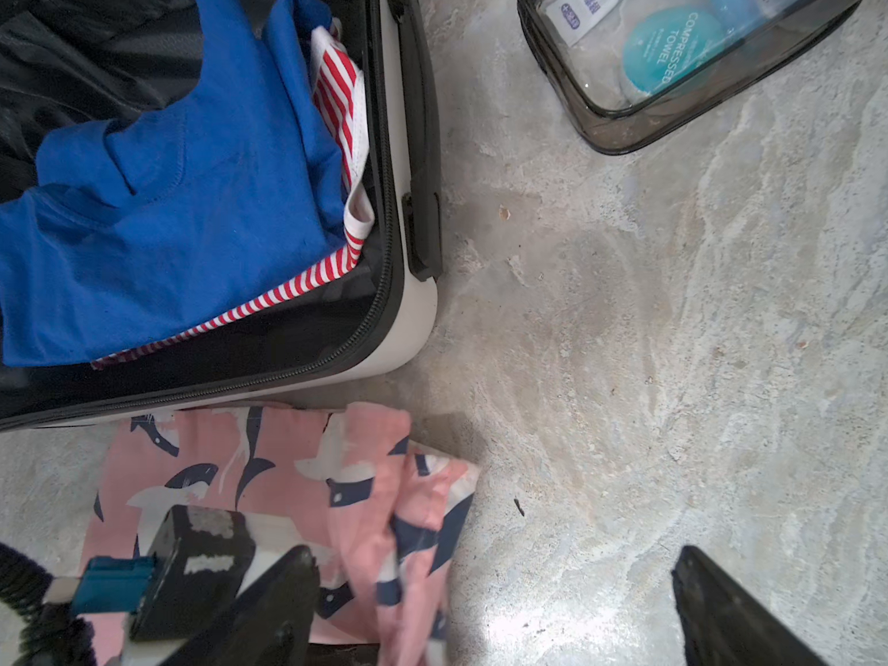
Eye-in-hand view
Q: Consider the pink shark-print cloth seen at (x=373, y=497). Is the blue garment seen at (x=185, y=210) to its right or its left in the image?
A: left
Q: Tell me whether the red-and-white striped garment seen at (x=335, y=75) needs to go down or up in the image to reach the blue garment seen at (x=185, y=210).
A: down
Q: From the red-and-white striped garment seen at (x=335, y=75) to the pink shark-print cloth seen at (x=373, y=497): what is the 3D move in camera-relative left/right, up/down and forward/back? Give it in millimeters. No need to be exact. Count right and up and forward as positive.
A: (+24, -241, +1)
